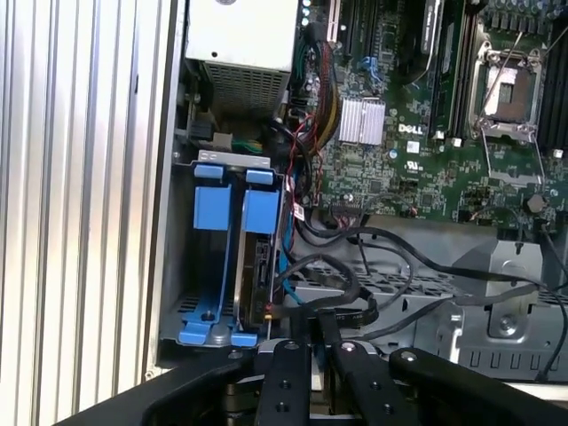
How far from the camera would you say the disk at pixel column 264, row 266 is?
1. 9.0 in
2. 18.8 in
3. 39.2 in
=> 1
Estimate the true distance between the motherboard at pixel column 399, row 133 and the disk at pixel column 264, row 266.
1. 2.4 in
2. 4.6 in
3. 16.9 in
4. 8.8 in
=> 4
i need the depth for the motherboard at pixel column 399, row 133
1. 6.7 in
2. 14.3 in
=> 2
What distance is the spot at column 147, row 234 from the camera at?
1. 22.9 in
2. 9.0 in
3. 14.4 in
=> 3
